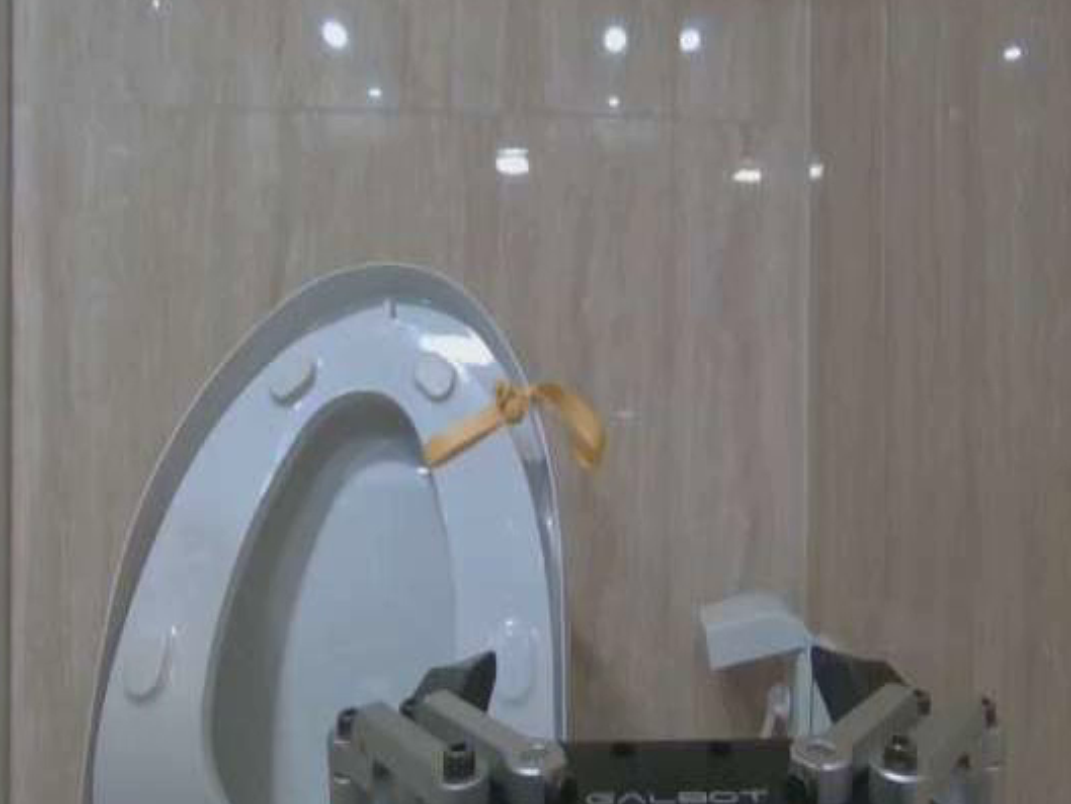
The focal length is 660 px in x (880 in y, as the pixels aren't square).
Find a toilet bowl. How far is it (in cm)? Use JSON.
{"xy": [304, 570], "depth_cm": 59.9}
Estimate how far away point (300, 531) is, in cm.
59.5
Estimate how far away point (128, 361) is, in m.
0.84
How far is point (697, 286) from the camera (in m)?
0.85
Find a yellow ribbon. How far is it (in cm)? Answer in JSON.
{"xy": [511, 408], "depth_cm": 57.1}
